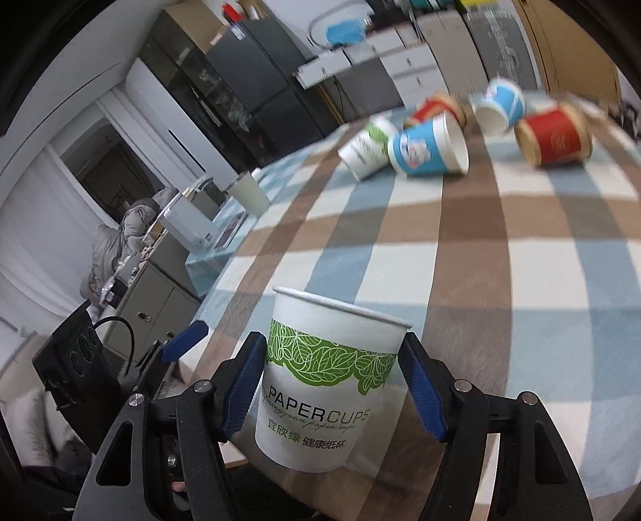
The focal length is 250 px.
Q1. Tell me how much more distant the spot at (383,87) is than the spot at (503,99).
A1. ~136.9 centimetres.

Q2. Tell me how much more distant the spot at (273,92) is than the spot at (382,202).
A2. ~125.0 centimetres.

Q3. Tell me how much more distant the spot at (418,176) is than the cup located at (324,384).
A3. ~19.4 centimetres.

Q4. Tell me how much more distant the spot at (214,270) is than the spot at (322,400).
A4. ~73.7 centimetres.

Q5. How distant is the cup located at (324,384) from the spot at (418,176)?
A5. ~28.3 centimetres.

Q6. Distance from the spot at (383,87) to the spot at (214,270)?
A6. ~194.5 centimetres.

